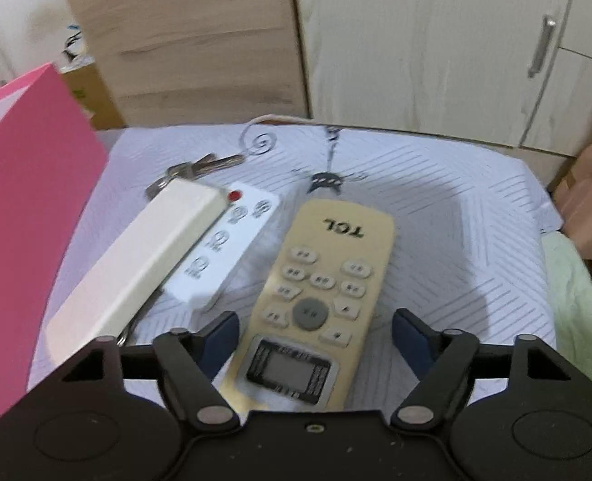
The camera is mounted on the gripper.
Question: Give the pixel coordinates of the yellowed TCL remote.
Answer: x=320, y=289

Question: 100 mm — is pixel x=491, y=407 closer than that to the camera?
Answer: yes

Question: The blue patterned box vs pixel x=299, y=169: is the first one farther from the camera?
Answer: not in view

